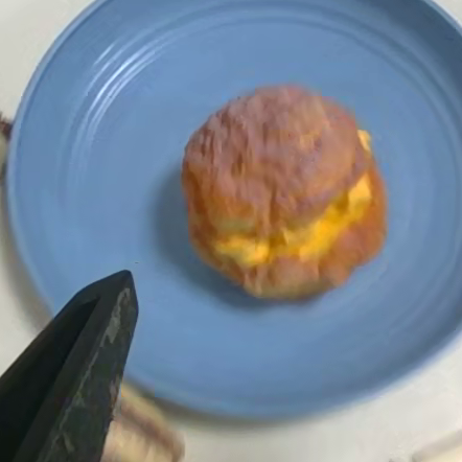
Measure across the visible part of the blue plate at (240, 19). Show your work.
Physical size ~ 19.9 cm
Edge pixels: (82, 13), (451, 341)
Size in the image = sqrt((451 - 82)**2 + (341 - 13)**2) = 494 px
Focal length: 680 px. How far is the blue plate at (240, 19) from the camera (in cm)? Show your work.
Depth = focal length * physical size / size in the image = 680 * 19.9 / 494 = 27.4 cm
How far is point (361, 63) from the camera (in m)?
0.30
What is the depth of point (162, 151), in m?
0.28
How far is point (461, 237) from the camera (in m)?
0.28
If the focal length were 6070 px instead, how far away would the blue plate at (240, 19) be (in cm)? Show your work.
Depth = focal length * physical size / size in the image = 6070 * 19.9 / 494 = 244.5 cm
